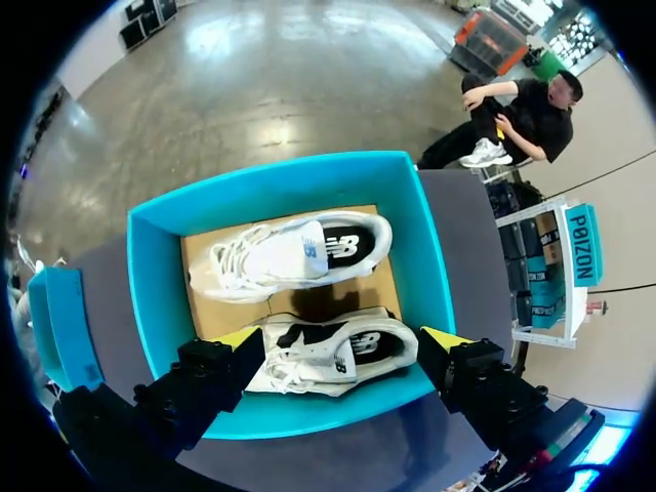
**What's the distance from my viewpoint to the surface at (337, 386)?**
Approximately 218 millimetres

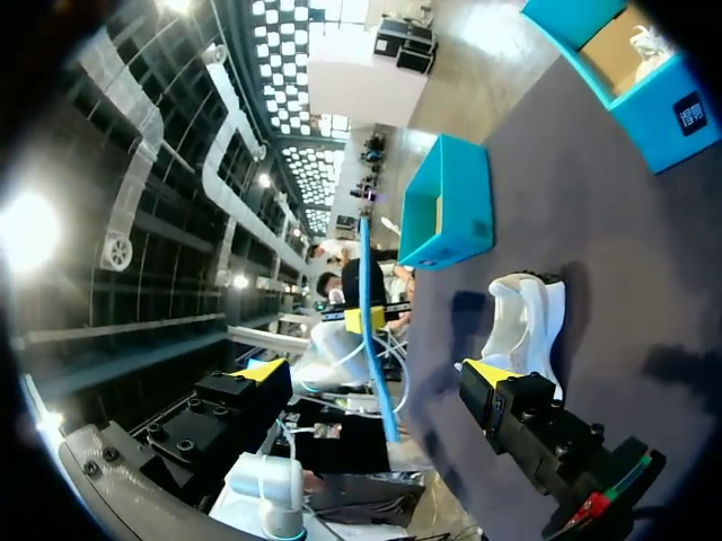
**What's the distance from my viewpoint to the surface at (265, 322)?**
Approximately 7343 millimetres

